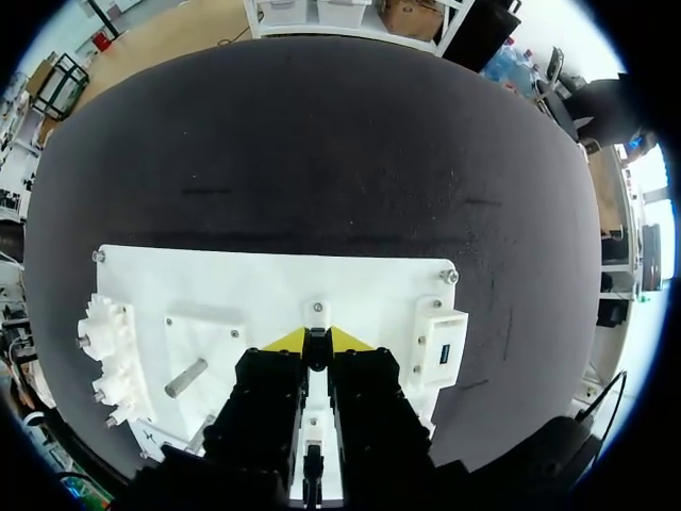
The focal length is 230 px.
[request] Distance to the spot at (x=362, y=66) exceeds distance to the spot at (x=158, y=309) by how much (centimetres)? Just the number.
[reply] 2.7
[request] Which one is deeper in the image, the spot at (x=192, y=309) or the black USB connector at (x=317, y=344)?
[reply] spot at (x=192, y=309)
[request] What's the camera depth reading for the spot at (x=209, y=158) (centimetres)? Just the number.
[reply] 13.8
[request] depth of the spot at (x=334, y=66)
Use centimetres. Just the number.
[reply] 14.8
